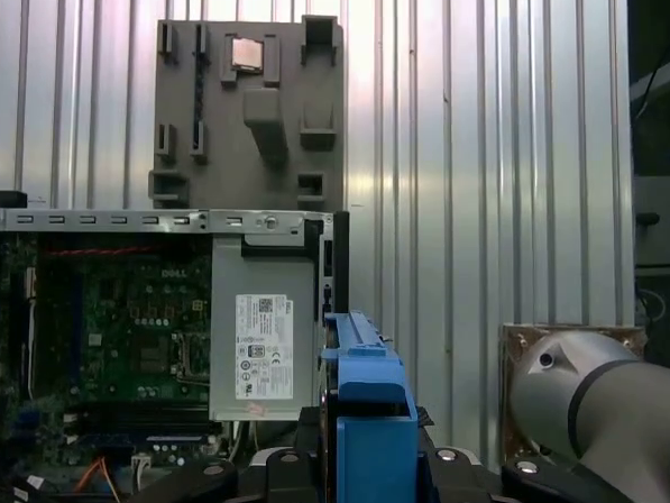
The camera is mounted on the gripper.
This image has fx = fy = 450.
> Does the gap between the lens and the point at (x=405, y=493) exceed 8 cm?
yes
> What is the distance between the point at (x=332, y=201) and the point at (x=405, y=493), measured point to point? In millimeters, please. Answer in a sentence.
A string stretched from the point at (x=332, y=201) to the point at (x=405, y=493) would measure 400 mm.
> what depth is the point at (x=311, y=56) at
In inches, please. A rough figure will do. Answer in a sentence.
In this image, the depth of the point at (x=311, y=56) is roughly 20 in.
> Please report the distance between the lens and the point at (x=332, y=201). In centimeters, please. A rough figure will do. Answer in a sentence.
The z-distance from the camera to the point at (x=332, y=201) is 49 cm.
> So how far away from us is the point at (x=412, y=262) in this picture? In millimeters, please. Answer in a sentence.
Looking through the camera, the point at (x=412, y=262) is about 502 mm away.
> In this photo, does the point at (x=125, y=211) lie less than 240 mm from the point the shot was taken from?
no
